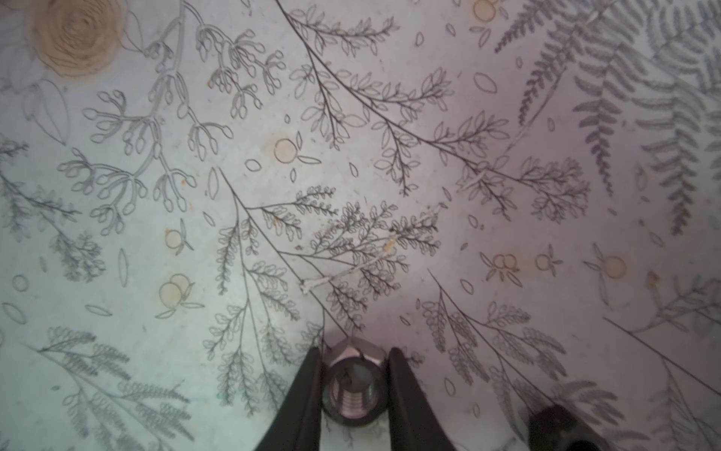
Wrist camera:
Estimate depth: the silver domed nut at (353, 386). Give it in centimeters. Approx. 9.2 centimetres.
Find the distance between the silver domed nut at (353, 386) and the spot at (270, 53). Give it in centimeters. Approx. 12.3 centimetres.
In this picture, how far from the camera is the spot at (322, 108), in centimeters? Approx. 10.1 centimetres.
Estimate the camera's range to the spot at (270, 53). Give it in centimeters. Approx. 10.1 centimetres.
